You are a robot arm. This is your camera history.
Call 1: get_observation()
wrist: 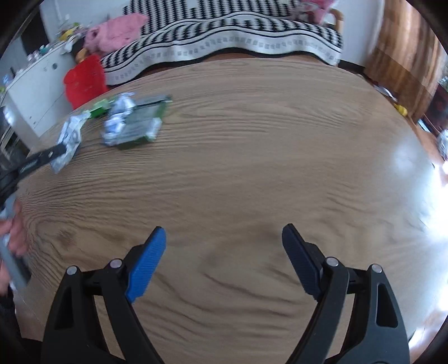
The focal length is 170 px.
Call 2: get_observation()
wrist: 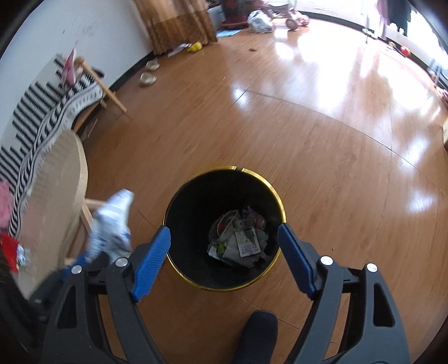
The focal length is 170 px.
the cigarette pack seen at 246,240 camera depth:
45.1 centimetres
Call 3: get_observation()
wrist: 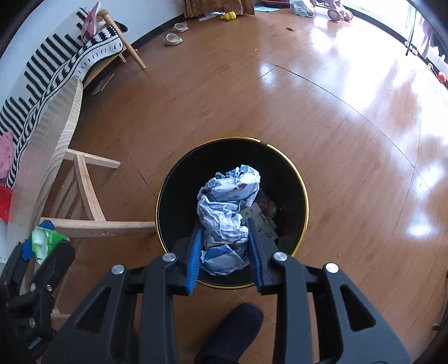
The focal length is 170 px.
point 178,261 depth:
7.8 centimetres
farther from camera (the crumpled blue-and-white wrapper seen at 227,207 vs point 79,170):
Point 79,170
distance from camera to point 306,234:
44.2 centimetres
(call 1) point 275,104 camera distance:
19.8 centimetres
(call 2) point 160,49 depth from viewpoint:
147.7 centimetres
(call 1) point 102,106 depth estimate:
23.9 centimetres
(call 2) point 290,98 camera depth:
73.3 centimetres
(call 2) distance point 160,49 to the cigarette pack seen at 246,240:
218.6 centimetres
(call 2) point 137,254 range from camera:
7.9 centimetres
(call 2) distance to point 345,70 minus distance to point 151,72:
-60.0 centimetres
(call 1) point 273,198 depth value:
13.5 centimetres
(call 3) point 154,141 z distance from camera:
67.2 centimetres
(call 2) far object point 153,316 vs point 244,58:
Point 244,58
